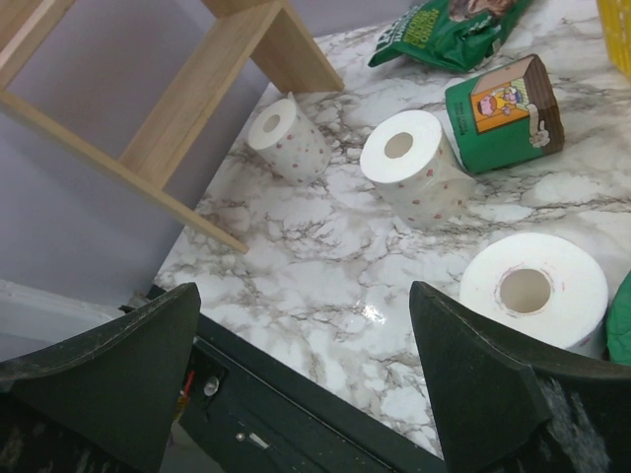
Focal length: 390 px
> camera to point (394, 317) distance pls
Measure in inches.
Roughly 19.5in from the viewpoint.
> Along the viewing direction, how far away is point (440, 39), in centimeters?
Point (440, 39) sits about 63.2cm away.
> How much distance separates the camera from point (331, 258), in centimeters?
I'd say 60.0cm.
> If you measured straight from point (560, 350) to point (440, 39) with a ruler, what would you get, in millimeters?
That's roughly 670mm.
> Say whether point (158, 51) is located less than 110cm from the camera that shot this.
Yes.
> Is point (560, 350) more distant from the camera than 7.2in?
No.
